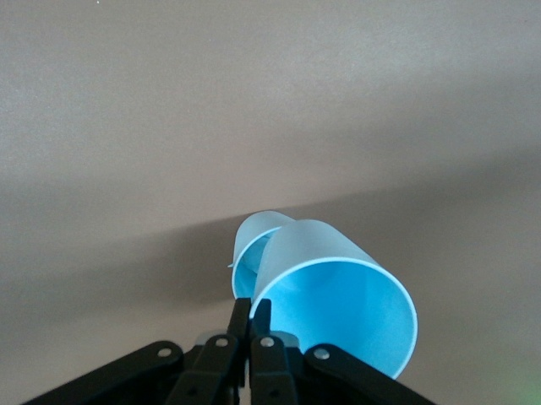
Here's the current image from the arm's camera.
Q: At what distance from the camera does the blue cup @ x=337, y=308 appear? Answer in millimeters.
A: Roughly 207 mm.
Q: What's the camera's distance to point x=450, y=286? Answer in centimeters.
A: Roughly 36.3 cm.
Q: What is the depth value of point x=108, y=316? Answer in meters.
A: Roughly 0.293 m.
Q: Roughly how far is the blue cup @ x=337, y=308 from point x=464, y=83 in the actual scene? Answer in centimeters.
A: Roughly 25.1 cm.
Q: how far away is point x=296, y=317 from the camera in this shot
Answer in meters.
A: Roughly 0.218 m.
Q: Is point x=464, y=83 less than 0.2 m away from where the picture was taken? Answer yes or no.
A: No.
